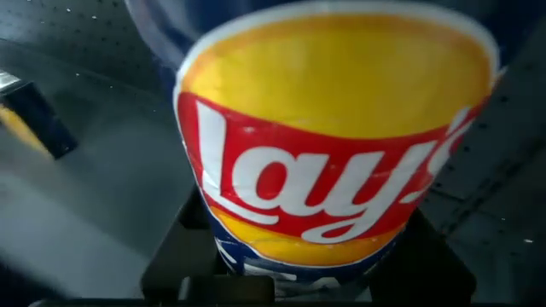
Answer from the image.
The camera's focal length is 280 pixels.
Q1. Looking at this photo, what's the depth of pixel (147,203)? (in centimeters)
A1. About 33.3 cm from the camera.

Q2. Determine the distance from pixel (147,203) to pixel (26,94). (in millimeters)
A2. The distance is about 222 mm.

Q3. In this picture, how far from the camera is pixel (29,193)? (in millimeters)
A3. Around 355 mm.

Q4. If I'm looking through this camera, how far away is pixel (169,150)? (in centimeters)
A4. Pixel (169,150) sits about 39.4 cm away.

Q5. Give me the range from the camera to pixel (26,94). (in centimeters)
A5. Close to 35.9 cm.

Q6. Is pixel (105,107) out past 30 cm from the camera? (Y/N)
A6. Y

